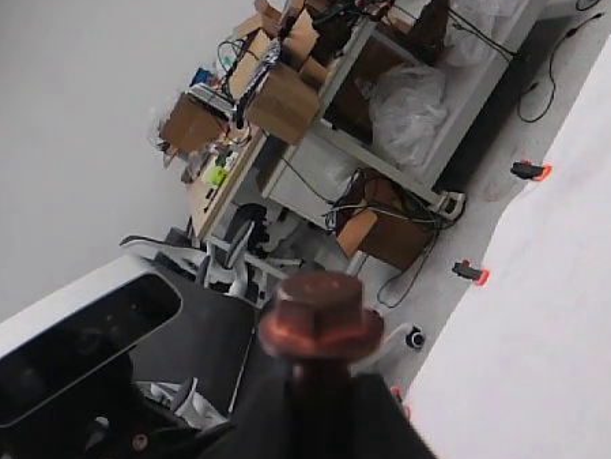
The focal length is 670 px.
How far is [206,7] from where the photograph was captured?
11.613 ft

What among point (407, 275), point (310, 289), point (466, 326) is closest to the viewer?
point (310, 289)

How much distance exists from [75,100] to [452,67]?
2028mm

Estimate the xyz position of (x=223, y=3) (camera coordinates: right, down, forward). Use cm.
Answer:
(-43.8, -121.2, 354.7)

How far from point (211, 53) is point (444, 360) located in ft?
10.361

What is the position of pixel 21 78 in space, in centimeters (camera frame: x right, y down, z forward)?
(-148.3, -78.8, 347.8)

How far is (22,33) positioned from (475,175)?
246.5cm

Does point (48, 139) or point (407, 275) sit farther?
point (48, 139)

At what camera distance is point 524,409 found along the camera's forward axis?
547 millimetres

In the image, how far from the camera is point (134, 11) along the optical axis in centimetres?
349.8

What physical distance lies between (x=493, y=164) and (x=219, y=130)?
1.503 meters

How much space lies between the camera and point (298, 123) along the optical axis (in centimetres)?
216.3

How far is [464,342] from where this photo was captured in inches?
26.34

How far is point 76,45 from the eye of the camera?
11.444 ft

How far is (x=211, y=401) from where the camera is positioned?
7.565ft

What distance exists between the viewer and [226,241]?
312.5 centimetres

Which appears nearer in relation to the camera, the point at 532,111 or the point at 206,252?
the point at 532,111

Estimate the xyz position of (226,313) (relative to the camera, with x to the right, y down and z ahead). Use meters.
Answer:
(-0.299, 0.319, 2.520)

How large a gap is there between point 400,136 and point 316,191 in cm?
51.9

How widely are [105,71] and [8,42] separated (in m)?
0.497

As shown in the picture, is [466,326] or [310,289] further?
[466,326]

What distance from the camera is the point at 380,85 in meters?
2.745

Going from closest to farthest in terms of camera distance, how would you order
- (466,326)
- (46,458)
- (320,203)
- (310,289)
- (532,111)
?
1. (310,289)
2. (46,458)
3. (466,326)
4. (532,111)
5. (320,203)
